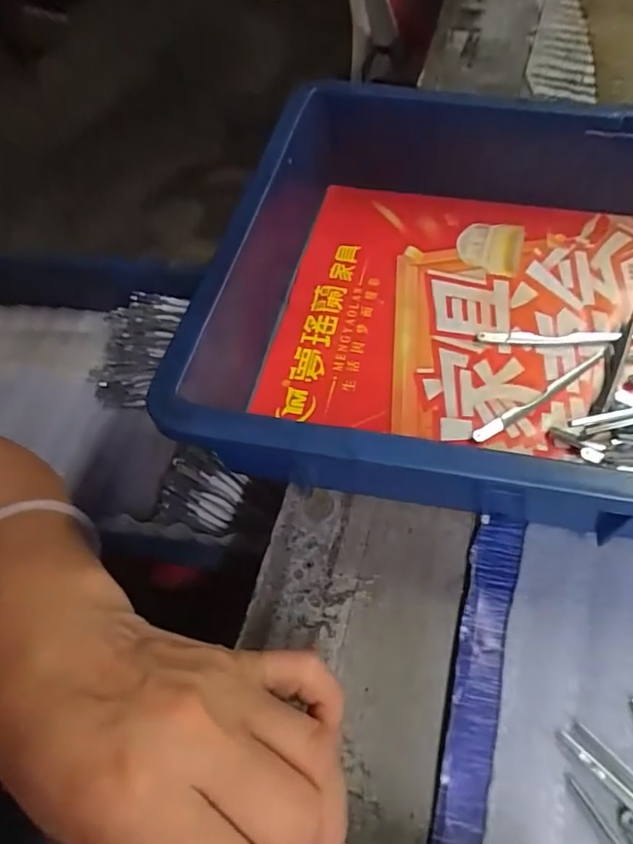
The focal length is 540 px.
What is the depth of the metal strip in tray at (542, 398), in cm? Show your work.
Endpoints: (471, 441), (603, 358)
Physical size: about 9.2 cm
Size in the image = sqrt((603 - 471)^2 + (441 - 358)^2) = 156 px
Depth = focal length * physical size / size in the image = 540 * 9.2 / 156 = 31.8 cm
